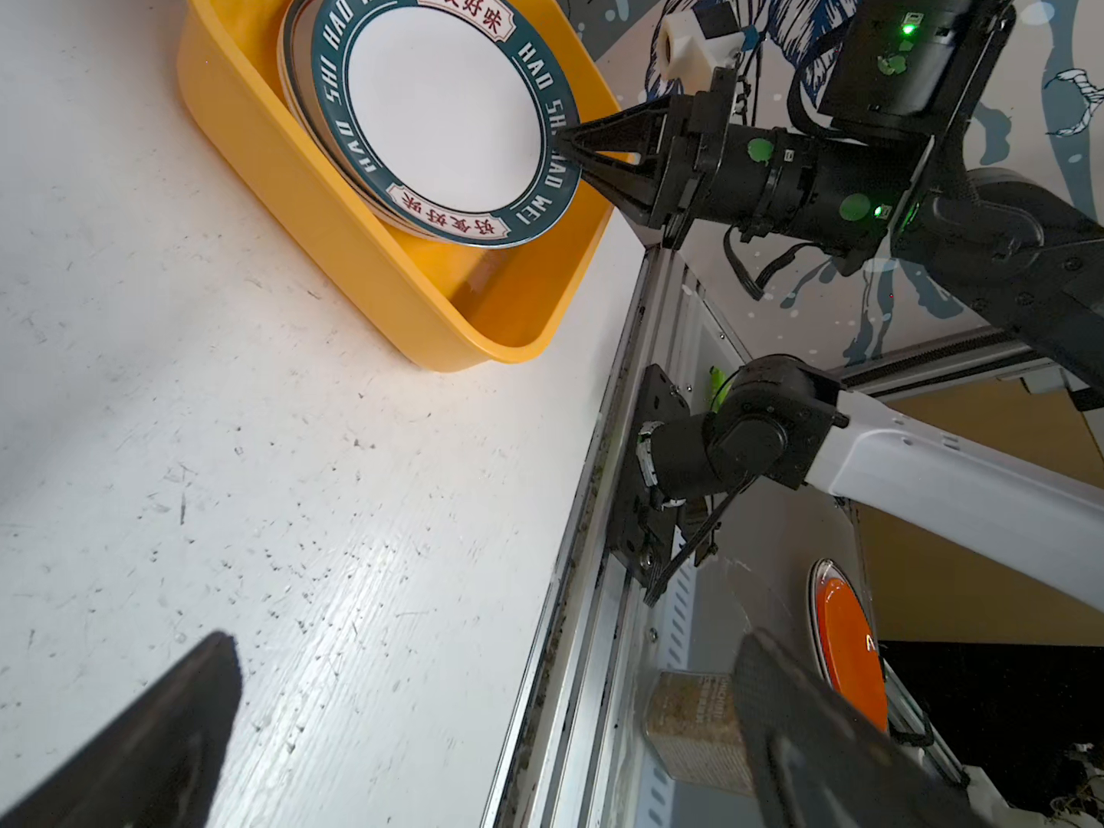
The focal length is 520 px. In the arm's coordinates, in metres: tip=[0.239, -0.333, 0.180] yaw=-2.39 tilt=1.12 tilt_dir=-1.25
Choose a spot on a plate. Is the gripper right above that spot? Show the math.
Plate: at (445, 97)
Going straight down, the gripper lands at: (203, 656)
Gap right in the picture ≈ 0.060 m
Gap up in the picture ≈ 0.301 m
Picture right, in the arm's axes = (cos(yaw), sin(yaw)) = (cos(-2.39), sin(-2.39)) = (-0.731, -0.683)
Picture up, in the arm's axes = (-sin(yaw), cos(yaw)) = (0.683, -0.731)
Move = gap right × picture right + gap up × picture up = 0.060 × (-0.731, -0.683) + 0.301 × (0.683, -0.731) = (0.162, -0.261) m
Goal = tip + move = (0.239, -0.333) + (0.162, -0.261) = (0.401, -0.594) m
Length of the move = √(0.162² + (-0.261)²) = 0.307 m
Lined up (within 0.02 m)? 0.307 ≥ 0.02, so no
